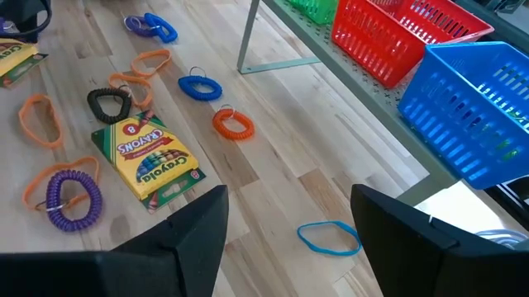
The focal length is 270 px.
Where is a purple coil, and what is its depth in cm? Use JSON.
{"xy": [69, 225], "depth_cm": 23.4}
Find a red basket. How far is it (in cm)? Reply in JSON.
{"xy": [384, 29], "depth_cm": 23.8}
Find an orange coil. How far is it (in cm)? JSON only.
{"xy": [225, 114], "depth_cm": 37.0}
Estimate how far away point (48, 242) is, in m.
0.229
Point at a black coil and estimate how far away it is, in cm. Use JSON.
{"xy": [97, 93], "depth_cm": 33.1}
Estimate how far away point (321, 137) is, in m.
0.401
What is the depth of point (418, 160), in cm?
23.0
